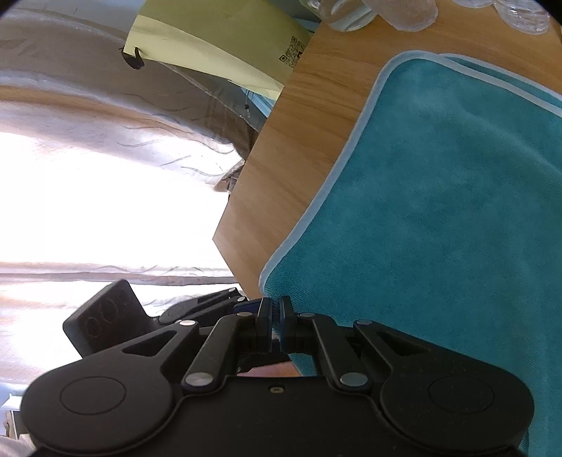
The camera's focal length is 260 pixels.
Input: I'm trying to figure out how much farther back the yellow bag seen at x=218, y=39 is than the surface at x=293, y=343. Any idea? No need to be exact. Spell it out.
Output: fifteen centimetres
Input: I'm trying to figure out how much farther back the surface at x=76, y=215 is than the surface at x=126, y=348. Any idea? No need to be exact. Spell it out.
Output: fifty-four centimetres
